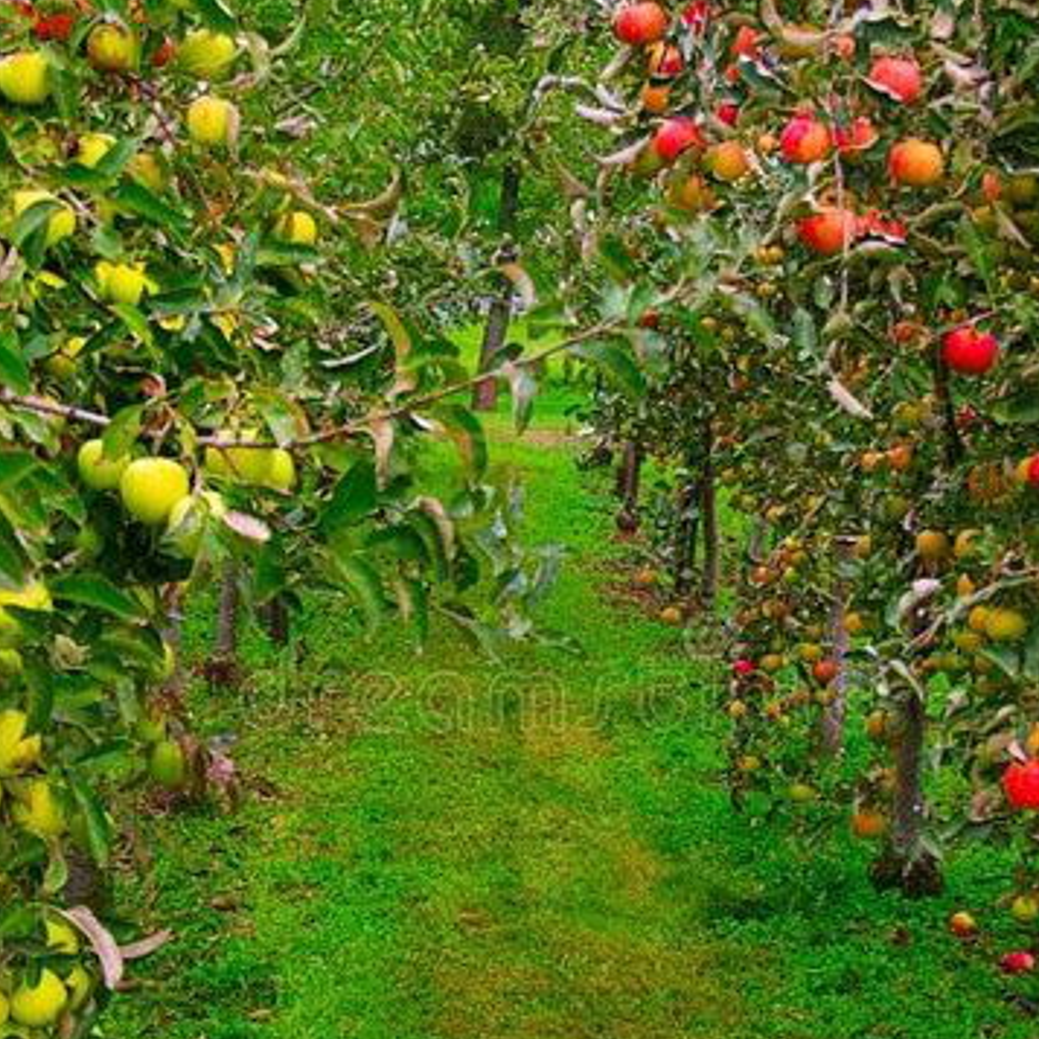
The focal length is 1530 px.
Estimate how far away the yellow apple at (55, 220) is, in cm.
199.4
